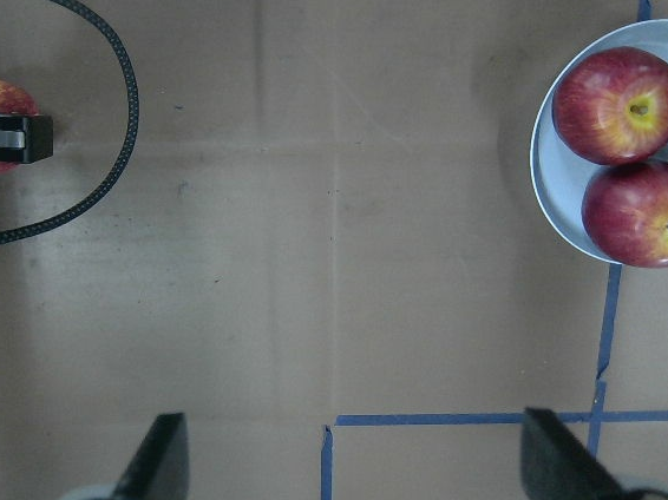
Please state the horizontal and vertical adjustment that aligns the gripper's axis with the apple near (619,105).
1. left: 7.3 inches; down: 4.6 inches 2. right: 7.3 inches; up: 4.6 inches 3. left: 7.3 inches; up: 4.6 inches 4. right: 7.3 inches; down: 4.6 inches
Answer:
2. right: 7.3 inches; up: 4.6 inches
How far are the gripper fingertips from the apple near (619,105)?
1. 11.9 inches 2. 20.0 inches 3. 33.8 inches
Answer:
1. 11.9 inches
